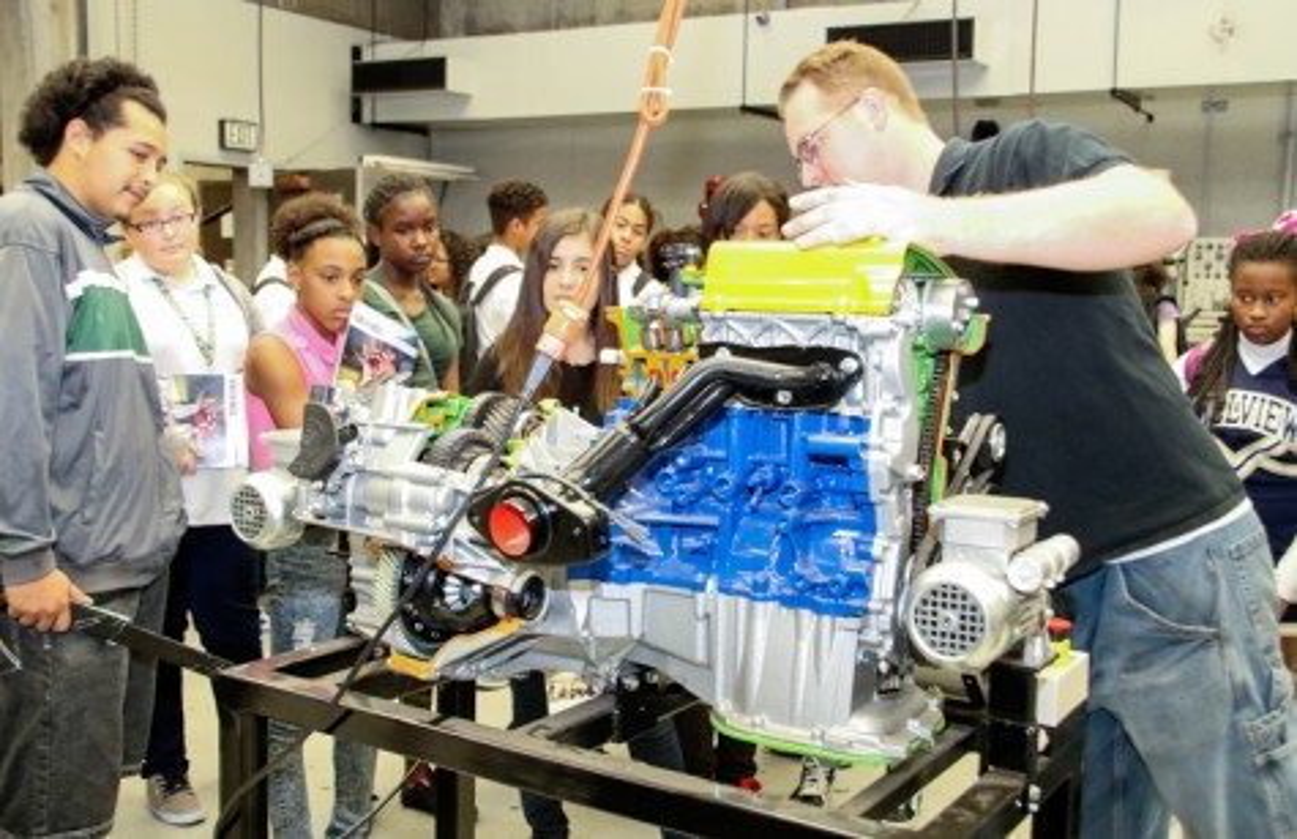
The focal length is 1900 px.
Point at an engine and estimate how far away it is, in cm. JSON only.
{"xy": [703, 506], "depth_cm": 289.0}
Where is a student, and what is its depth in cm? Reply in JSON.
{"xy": [211, 550], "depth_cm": 438.1}
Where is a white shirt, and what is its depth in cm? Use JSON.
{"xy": [192, 362], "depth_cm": 435.6}
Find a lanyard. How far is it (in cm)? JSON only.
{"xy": [189, 323], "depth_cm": 438.1}
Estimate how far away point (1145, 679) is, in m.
3.13
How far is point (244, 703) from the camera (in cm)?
304.4
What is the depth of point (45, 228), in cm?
350.0
